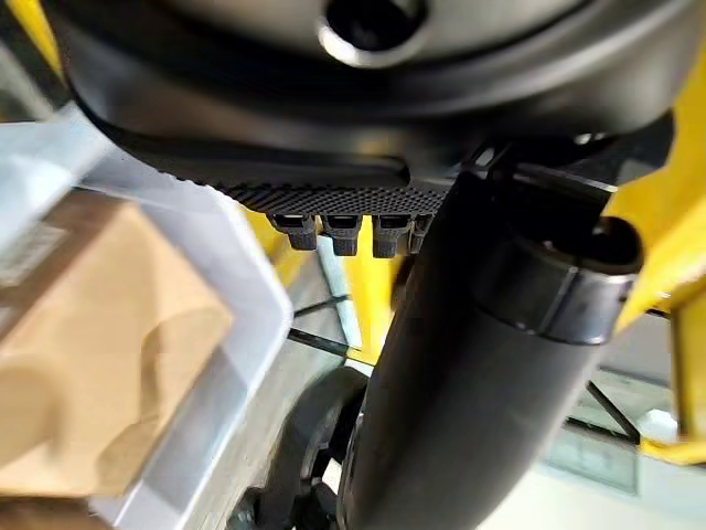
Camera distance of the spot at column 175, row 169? Roughly 2.4 inches
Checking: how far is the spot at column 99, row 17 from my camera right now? Roughly 1.6 inches
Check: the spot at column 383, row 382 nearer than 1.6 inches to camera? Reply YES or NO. NO
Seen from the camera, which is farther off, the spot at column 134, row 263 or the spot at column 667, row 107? The spot at column 134, row 263
